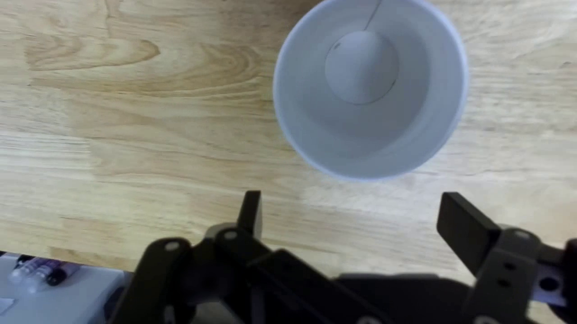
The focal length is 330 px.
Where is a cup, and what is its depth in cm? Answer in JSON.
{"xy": [371, 80], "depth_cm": 27.7}
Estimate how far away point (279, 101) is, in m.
0.160
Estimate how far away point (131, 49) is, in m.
0.306
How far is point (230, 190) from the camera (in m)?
0.343
